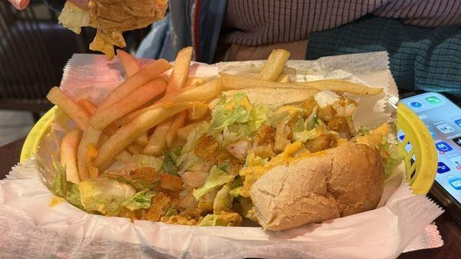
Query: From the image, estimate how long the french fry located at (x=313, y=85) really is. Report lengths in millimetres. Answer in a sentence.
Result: In real life, the french fry located at (x=313, y=85) is about 102 mm long.
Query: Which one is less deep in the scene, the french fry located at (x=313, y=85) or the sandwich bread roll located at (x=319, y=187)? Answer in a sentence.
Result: Of the french fry located at (x=313, y=85) and the sandwich bread roll located at (x=319, y=187), the shallower in depth is the sandwich bread roll.
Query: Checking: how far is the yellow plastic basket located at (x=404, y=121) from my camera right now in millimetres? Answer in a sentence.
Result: From where the picture was taken, the yellow plastic basket located at (x=404, y=121) is about 469 mm away.
